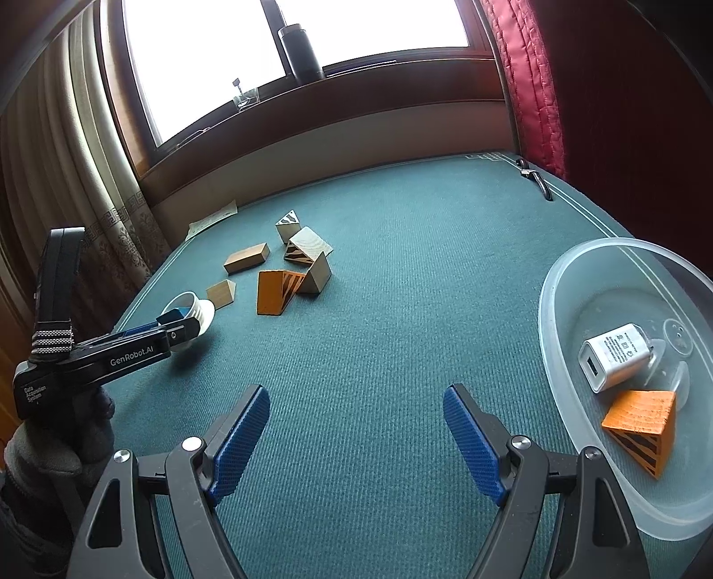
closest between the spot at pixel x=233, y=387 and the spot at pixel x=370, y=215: The spot at pixel x=233, y=387.
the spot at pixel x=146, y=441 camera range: 16.4 cm.
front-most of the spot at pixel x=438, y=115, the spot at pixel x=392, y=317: The spot at pixel x=392, y=317.
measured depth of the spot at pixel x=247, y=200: 63.0 cm.
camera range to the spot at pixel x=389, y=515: 10.5 cm.
